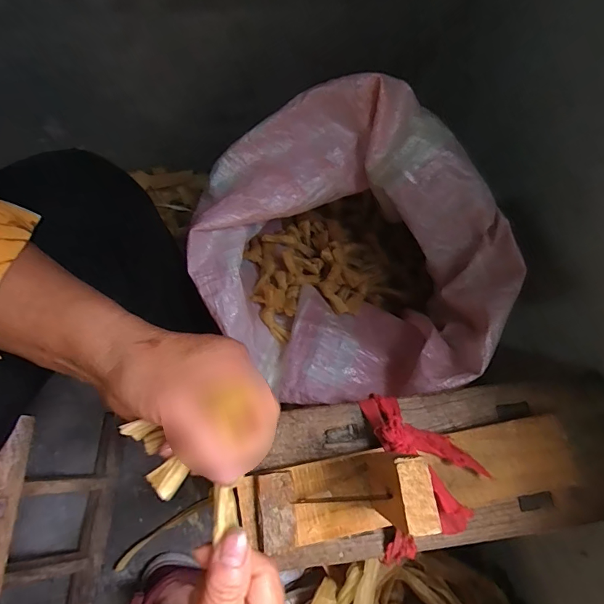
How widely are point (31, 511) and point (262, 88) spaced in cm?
73.8

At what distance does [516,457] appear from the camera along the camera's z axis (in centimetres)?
35.5

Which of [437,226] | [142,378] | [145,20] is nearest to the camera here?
[142,378]

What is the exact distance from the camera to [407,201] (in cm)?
44.0

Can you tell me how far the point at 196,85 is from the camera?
23.51 inches

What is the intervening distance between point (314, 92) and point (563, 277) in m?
0.318

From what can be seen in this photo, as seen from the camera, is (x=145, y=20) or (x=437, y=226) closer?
(x=437, y=226)

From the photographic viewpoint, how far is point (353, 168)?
1.568ft

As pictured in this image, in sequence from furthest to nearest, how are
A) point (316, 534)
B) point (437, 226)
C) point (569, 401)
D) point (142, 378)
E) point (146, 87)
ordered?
1. point (146, 87)
2. point (437, 226)
3. point (569, 401)
4. point (316, 534)
5. point (142, 378)

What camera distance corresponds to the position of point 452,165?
418 mm

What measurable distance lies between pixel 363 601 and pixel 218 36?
0.693 metres

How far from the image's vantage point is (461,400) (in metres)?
0.387

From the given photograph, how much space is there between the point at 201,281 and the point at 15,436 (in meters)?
0.240

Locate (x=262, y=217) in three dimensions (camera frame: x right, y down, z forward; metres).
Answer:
(-0.043, -0.090, 0.456)

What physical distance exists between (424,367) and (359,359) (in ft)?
0.281

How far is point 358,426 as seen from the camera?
14.91 inches

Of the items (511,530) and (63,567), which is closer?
(511,530)

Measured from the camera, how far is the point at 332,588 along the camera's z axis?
0.492 meters

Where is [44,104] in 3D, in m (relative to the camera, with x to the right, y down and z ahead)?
(-0.359, -0.275, 0.592)

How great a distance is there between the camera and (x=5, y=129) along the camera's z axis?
24.64 inches

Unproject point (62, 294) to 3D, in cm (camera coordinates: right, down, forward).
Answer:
(-14.8, -0.4, 26.3)

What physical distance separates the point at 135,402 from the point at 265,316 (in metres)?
0.301

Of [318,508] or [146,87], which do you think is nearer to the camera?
[318,508]
